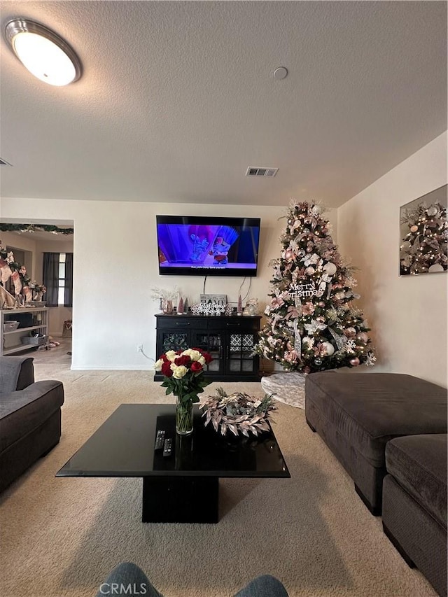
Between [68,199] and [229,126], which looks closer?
[229,126]

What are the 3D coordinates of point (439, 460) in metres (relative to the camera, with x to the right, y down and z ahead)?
(0.88, 0.66, 1.10)

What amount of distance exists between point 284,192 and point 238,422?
10.2ft

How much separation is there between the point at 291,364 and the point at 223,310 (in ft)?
4.48

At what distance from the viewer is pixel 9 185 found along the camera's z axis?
3545 mm

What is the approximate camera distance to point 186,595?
1047 mm

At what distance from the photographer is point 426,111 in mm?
2033

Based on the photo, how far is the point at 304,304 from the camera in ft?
10.1

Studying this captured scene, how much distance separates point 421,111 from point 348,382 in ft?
7.02

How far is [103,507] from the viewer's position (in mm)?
1474

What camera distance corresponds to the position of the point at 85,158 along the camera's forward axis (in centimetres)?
282

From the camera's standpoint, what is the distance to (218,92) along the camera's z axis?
6.20 feet

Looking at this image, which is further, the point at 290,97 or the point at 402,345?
the point at 402,345

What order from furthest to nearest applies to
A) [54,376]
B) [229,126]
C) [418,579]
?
[54,376] → [229,126] → [418,579]

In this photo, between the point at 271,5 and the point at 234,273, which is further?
the point at 234,273

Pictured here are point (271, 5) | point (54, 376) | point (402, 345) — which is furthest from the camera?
point (54, 376)

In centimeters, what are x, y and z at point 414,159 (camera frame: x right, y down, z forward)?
(185, -135, 260)

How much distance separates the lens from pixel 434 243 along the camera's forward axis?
2.35 metres

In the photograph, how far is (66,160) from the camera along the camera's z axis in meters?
2.88

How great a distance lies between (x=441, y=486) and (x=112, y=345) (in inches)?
158

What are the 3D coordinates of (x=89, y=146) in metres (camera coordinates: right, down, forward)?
(-1.31, -1.47, 2.59)

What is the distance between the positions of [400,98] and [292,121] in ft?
2.45

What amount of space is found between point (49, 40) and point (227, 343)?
10.6ft
